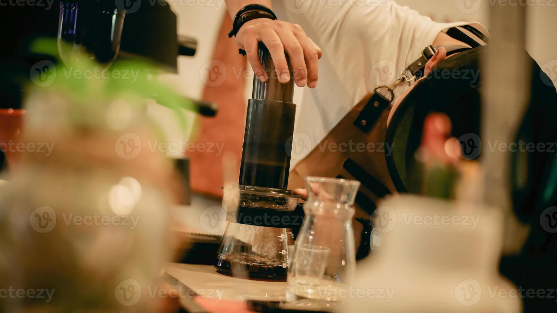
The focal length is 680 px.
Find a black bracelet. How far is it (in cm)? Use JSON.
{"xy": [250, 15], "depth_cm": 101.7}
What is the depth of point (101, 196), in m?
0.466
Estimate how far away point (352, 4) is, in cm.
139.2
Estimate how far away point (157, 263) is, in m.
0.485
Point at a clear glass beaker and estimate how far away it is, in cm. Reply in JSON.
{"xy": [322, 238], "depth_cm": 66.0}
